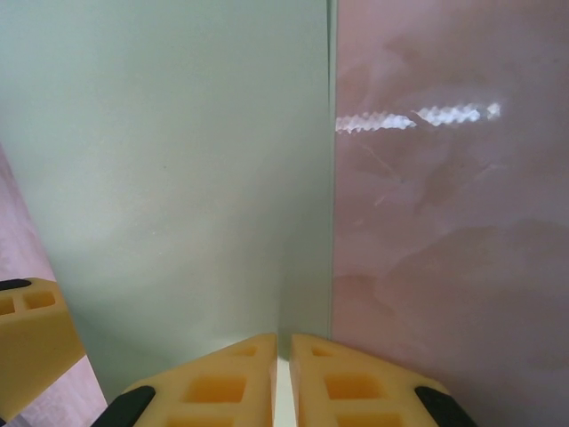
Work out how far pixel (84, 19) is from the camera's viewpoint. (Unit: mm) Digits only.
69

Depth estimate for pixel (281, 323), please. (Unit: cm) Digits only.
8.9

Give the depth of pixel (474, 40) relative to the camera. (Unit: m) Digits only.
0.050

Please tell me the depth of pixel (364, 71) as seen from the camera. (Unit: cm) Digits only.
6.0

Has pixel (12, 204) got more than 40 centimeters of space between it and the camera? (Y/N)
N

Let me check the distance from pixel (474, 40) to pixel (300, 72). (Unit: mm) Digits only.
29

